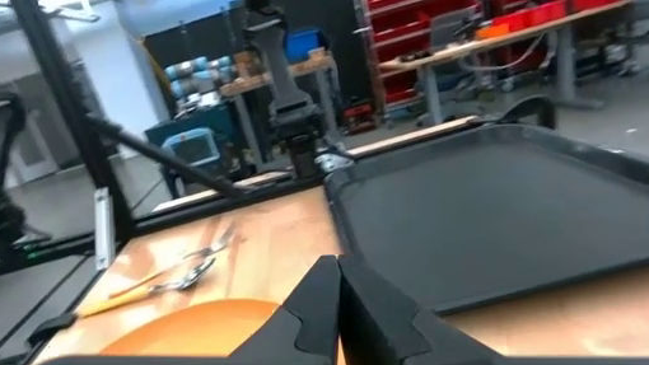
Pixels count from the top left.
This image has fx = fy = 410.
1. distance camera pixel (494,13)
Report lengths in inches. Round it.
153 inches
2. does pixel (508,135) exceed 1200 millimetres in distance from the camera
no
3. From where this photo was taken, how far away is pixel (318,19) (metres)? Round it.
4.04 metres
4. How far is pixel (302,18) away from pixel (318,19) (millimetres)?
160 millimetres
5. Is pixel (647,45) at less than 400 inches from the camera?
yes
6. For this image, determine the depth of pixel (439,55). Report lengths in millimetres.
3191 millimetres
